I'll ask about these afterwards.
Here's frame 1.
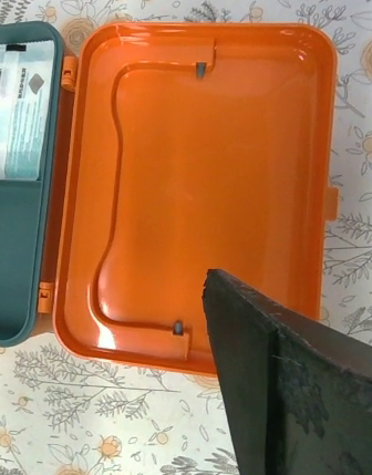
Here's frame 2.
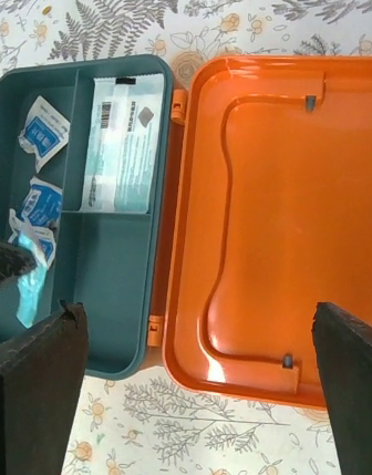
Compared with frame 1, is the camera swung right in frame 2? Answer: no
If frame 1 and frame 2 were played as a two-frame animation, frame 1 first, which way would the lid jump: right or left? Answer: right
